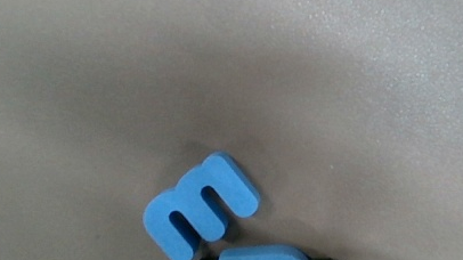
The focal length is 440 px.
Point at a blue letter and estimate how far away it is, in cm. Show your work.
Position in the image: (187, 200)
Opposite edges: (155, 240), (243, 175)
Apparent size = √((243 - 155)² + (240 - 175)²) = 109 px
Real size ≈ 3.7 cm
Depth = focal length · real size / apparent size = 440 · 3.7 / 109 = 14.9 cm
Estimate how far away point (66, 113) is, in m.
0.151
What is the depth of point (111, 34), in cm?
14.7
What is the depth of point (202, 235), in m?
0.148
